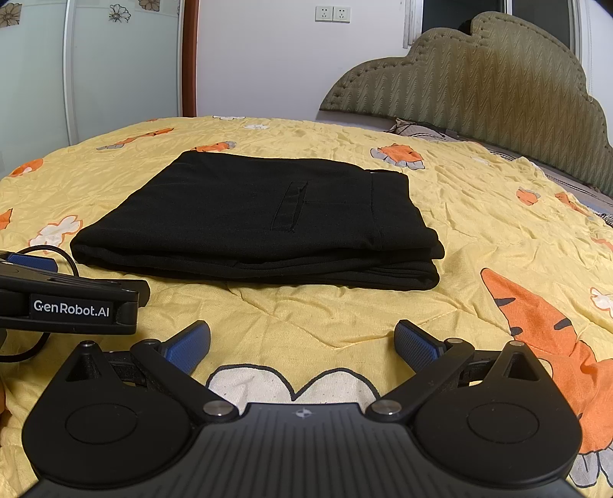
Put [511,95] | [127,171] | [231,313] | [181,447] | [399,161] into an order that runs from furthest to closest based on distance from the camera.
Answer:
1. [511,95]
2. [399,161]
3. [127,171]
4. [231,313]
5. [181,447]

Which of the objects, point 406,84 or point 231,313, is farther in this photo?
point 406,84

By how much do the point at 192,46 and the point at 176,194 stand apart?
1418 millimetres

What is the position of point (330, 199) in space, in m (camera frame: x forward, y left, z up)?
(0.240, -0.016, 0.053)

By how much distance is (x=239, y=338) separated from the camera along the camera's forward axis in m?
0.153

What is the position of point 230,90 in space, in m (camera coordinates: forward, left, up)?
(1.229, 0.409, 0.863)

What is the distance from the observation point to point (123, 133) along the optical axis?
53.4cm

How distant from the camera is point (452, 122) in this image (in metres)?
1.160

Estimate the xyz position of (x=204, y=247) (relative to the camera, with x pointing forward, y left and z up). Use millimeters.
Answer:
(173, 68, 8)

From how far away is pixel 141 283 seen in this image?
0.500 ft

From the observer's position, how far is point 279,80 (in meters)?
1.178

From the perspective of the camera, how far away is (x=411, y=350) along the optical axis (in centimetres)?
11.8

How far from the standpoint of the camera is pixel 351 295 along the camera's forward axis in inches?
7.21

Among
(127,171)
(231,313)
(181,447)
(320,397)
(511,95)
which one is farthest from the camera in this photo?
(511,95)

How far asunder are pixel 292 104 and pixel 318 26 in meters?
0.426

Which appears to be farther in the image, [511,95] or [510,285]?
[511,95]

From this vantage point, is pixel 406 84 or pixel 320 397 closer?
pixel 320 397

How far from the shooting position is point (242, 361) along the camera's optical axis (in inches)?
5.58

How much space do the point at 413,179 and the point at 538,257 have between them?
197mm

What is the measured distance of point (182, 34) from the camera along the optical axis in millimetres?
1033

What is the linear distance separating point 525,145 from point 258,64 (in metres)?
1.454

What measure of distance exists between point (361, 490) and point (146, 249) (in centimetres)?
18.7

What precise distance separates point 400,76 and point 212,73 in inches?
36.49
